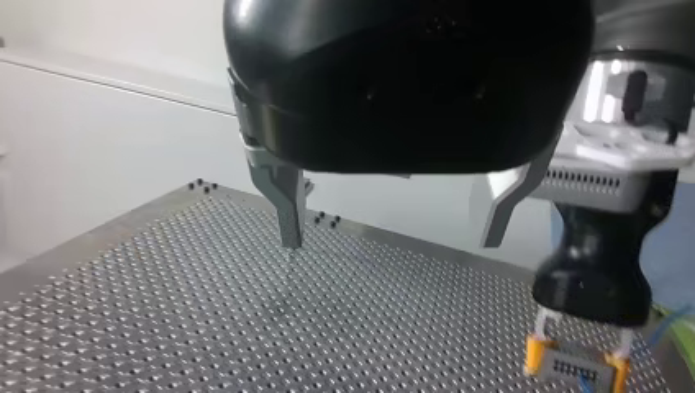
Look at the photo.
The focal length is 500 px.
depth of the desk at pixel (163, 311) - 0.553 metres
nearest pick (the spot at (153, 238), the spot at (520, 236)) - The spot at (153, 238)
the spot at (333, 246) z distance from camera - 0.785 metres
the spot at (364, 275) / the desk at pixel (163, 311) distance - 0.279 metres
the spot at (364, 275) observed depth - 0.714 metres
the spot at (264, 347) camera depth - 0.528 metres
